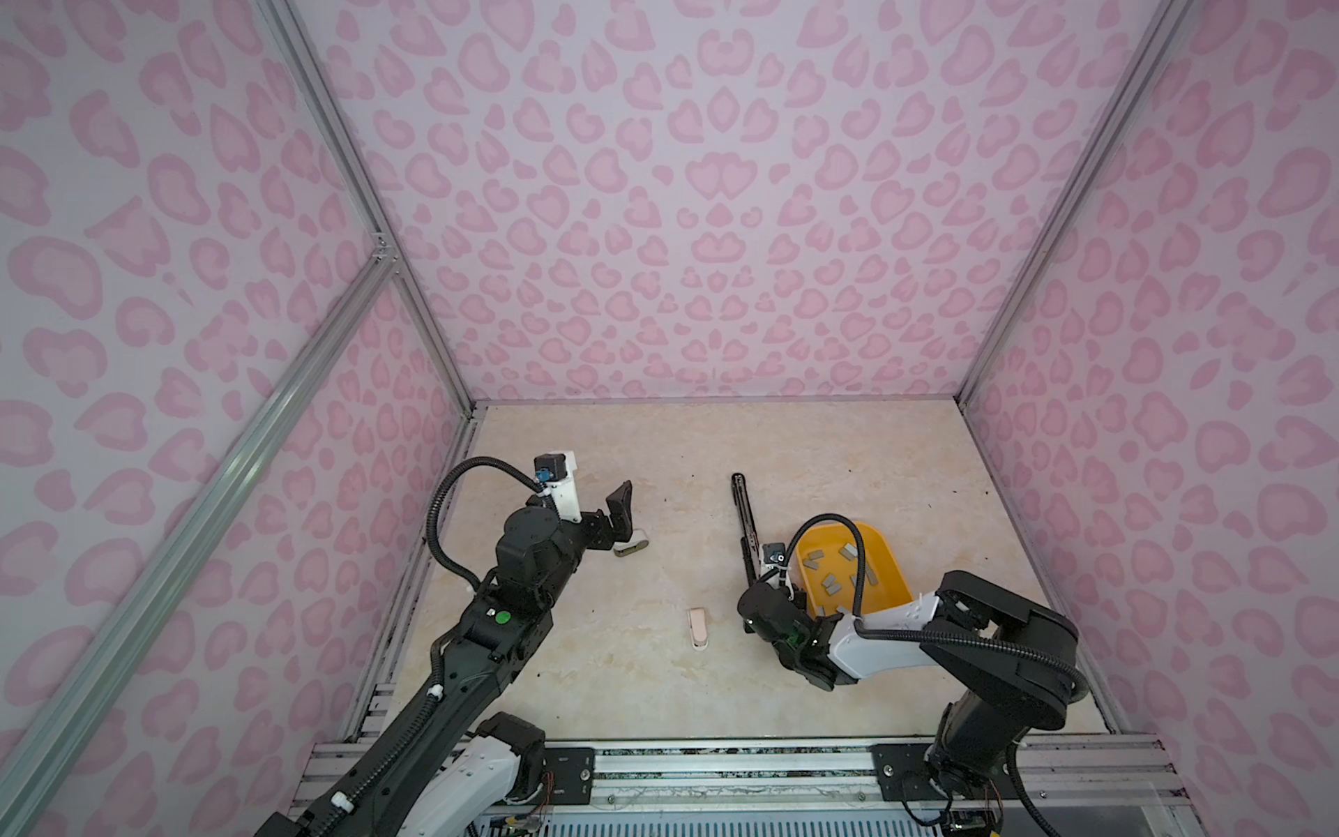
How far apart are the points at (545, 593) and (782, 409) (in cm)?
78.0
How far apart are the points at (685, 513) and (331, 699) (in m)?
0.652
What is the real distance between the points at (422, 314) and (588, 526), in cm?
66.8
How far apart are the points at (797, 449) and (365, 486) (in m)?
0.839
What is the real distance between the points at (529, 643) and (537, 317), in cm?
73.9
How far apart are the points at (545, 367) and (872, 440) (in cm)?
76.1
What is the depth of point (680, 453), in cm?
113.8
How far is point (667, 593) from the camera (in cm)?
93.4
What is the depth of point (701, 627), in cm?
85.4
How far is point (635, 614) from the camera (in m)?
0.910
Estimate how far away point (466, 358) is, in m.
1.166
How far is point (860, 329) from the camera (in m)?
1.123
